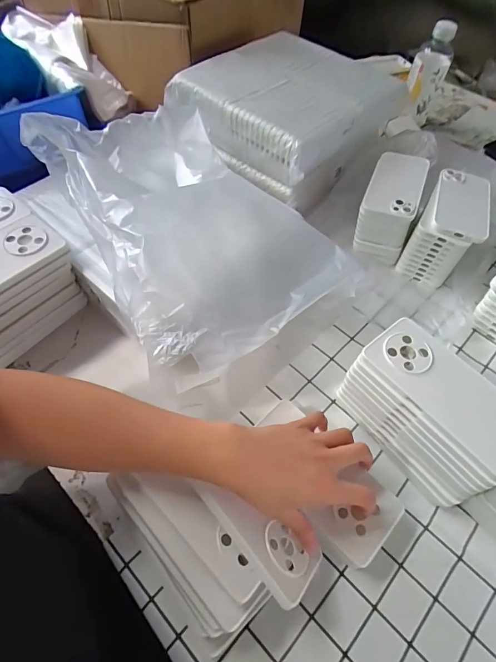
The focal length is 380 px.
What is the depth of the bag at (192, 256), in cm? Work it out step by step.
Edges: (53, 115), (205, 372)
Physical span ~ 37.5 cm
Span in pixels = sqrt((205 - 53)**2 + (372 - 115)**2) = 299 px
Depth = focal length * physical span / span in pixels = 380 * 37.5 / 299 = 47.7 cm
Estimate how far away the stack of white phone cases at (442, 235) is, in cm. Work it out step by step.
Edges: (478, 176), (425, 285)
Physical span ~ 18.6 cm
Span in pixels = sqrt((478 - 425)**2 + (285 - 176)**2) = 121 px
Depth = focal length * physical span / span in pixels = 380 * 18.6 / 121 = 58.4 cm
